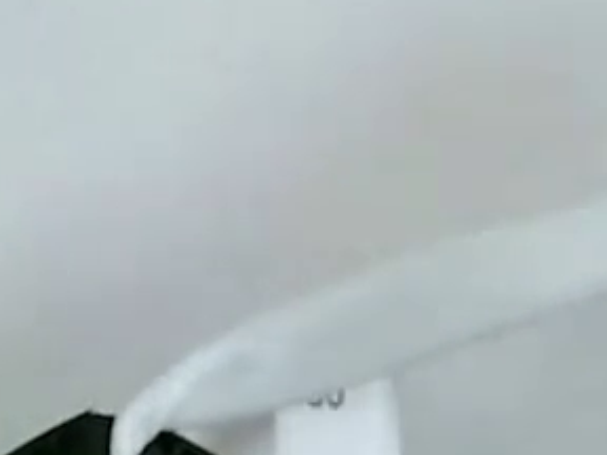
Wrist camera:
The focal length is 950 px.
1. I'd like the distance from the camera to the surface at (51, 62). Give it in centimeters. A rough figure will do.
34 cm.
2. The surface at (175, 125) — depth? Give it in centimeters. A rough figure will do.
32 cm.
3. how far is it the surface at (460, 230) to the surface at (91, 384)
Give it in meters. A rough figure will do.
0.12 m.
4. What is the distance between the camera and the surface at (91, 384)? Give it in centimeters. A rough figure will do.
30 cm.
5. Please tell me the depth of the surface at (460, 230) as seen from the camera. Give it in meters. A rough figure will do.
0.30 m.
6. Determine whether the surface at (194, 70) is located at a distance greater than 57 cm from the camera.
No.
